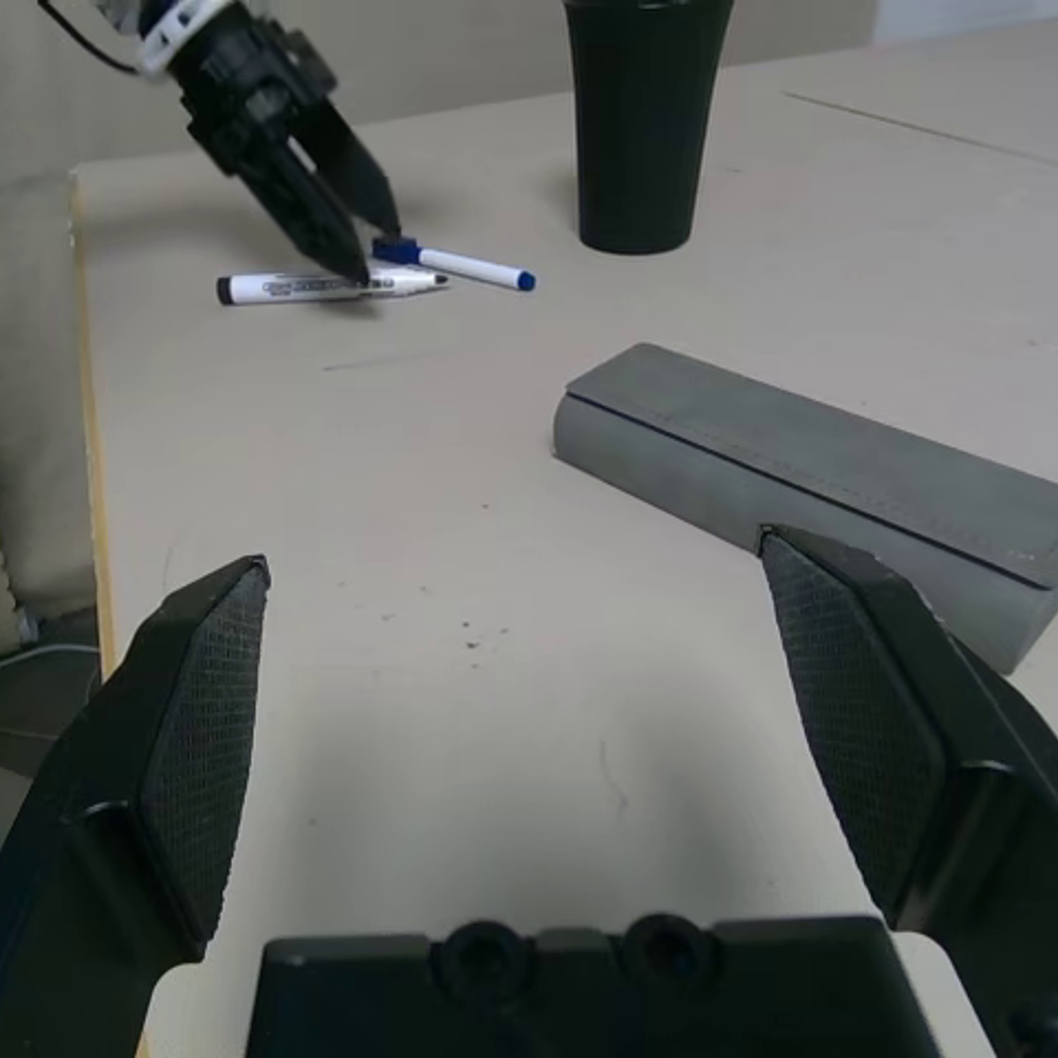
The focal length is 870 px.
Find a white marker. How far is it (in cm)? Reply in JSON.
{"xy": [281, 287], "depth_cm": 41.0}
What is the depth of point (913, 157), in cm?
53.2
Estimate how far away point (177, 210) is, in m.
0.529
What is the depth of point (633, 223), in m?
0.428
